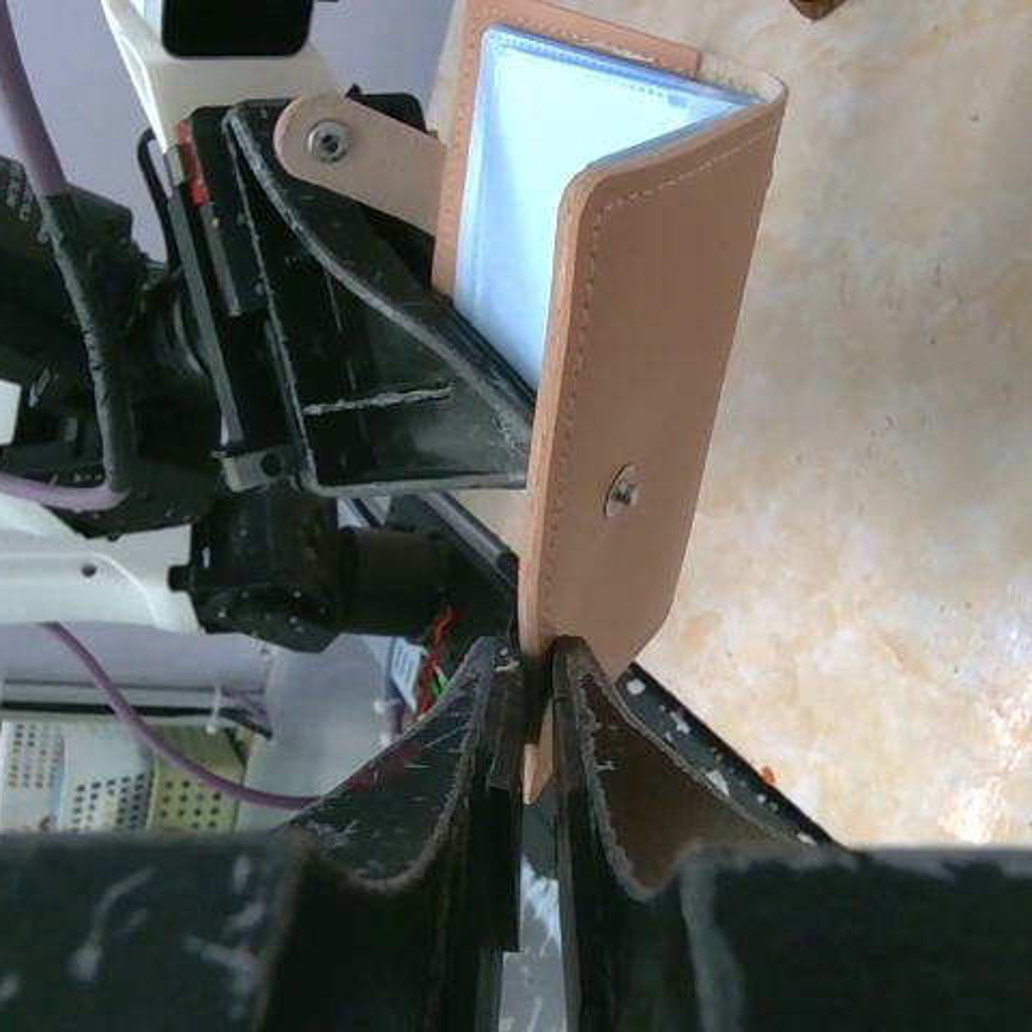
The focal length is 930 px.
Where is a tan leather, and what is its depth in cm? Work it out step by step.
Pixel: (385, 173)
Endpoints: (347, 196), (381, 115)
Apparent span = √((381 - 347)² + (196 - 115)²) = 88 px
Real span ≈ 2.2 cm
Depth = focal length · real span / apparent span = 930 · 2.2 / 88 = 23.3 cm
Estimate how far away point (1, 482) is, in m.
0.340
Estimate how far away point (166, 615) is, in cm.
46.4
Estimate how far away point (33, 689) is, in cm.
75.8
